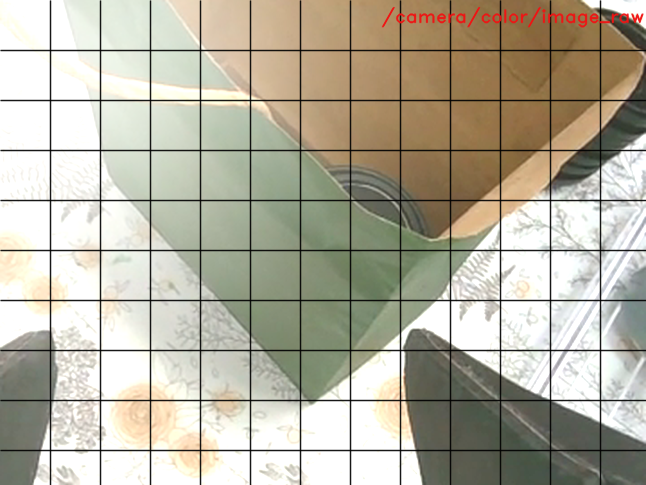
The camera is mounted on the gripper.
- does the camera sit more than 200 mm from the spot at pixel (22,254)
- Yes
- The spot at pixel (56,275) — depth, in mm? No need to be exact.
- Roughly 464 mm
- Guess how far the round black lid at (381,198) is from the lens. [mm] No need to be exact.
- Roughly 381 mm
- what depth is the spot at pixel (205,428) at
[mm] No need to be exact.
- Roughly 442 mm
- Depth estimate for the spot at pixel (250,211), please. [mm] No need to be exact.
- Roughly 294 mm
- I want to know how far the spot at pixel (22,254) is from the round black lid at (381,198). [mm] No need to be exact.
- Roughly 254 mm
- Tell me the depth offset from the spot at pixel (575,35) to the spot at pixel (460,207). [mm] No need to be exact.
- Roughly 122 mm
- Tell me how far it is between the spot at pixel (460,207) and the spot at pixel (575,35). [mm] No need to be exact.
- Roughly 136 mm
